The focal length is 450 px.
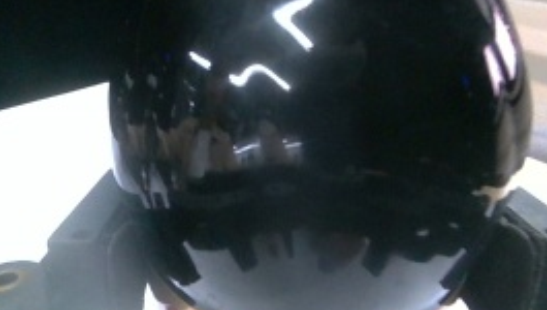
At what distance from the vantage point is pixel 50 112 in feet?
1.370

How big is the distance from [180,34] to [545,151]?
1464 millimetres

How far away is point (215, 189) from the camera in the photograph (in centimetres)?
6.2

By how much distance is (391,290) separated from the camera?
0.068 m

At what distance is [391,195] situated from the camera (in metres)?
0.060

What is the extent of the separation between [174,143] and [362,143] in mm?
26

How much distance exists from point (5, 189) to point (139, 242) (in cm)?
28.5

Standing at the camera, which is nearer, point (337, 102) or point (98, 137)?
point (337, 102)

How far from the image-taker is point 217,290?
0.071 m

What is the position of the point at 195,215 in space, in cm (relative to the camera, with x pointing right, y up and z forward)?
(-1.1, -0.9, 6.5)

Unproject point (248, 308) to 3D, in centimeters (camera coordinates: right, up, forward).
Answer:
(-0.4, -2.4, 7.0)

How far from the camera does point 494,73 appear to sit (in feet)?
0.195

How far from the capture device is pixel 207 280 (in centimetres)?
7.1

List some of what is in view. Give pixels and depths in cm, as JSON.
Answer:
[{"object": "bottle", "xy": [316, 118], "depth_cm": 5.6}]

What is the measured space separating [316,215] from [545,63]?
1.388 metres

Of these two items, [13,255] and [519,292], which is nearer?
[519,292]

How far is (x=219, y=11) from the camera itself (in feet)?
0.190

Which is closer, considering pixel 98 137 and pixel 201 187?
pixel 201 187
